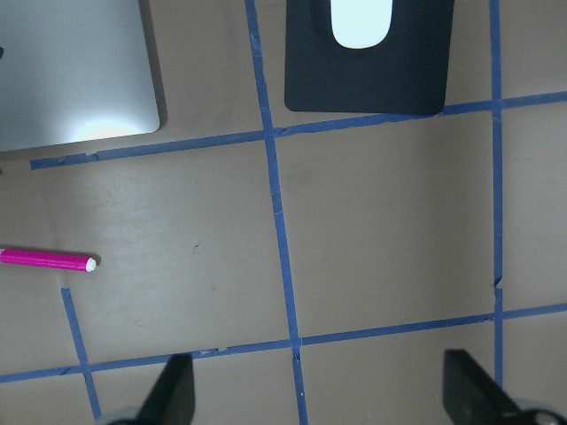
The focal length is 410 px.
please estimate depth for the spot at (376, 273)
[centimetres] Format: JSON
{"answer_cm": 46.2}
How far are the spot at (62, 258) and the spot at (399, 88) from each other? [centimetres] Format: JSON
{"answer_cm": 39.8}
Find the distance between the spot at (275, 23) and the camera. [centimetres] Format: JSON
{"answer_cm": 40.3}
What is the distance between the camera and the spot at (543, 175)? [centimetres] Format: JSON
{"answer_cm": 44.5}
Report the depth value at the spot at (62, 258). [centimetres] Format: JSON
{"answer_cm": 43.9}
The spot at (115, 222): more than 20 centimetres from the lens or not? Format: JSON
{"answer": true}
